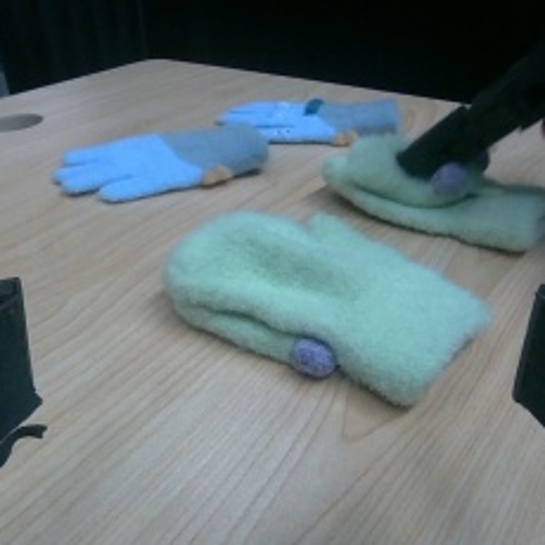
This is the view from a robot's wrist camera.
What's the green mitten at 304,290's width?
Somewhere near 106 mm.

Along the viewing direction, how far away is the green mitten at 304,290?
About 191 mm.

